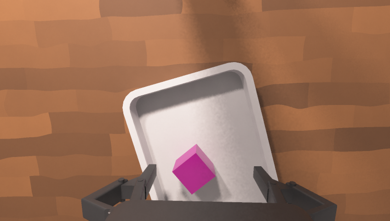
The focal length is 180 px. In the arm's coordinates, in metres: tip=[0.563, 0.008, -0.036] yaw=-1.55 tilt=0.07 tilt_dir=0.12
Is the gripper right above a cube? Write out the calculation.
Cube: at (194, 169)
Going straight down, the gripper lands at: (204, 168)
Gap right in the picture ≈ -0.010 m
Gap up in the picture ≈ -0.001 m
Picture right, in the arm's axes = (cos(yaw), sin(yaw)) = (cos(-1.55), sin(-1.55)) = (0.021, -1.000)
Picture up, in the arm's axes = (-sin(yaw), cos(yaw)) = (1.000, 0.021)
Move = gap right * picture right + gap up * picture up = -0.010 * (0.021, -1.000) + (-0.001) * (1.000, 0.021) = (-0.001, 0.010) m
Goal = tip + move = (0.563, 0.008) + (-0.001, 0.010) = (0.562, 0.018) m
Length of the move = sqrt((-0.001)^2 + 0.010^2) = 0.010 m
Lined up (within 0.02 m)? 0.010 < 0.02, so yes
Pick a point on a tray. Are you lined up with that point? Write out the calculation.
Tray: at (204, 123)
Going straight down, the gripper lands at: (204, 168)
Gap right in the picture ≈ 0.000 m
Gap up in the picture ≈ 0.039 m
Picture right, in the arm's axes = (cos(yaw), sin(yaw)) = (cos(-1.55), sin(-1.55)) = (0.021, -1.000)
Picture up, in the arm's axes = (-sin(yaw), cos(yaw)) = (1.000, 0.021)
Move = gap right * picture right + gap up * picture up = 0.000 * (0.021, -1.000) + 0.039 * (1.000, 0.021) = (0.039, 0.001) m
Goal = tip + move = (0.563, 0.008) + (0.039, 0.001) = (0.602, 0.009) m
Length of the move = sqrt(0.039^2 + 0.001^2) = 0.039 m
Lined up (within 0.02 m)? 0.039 >= 0.02, so no
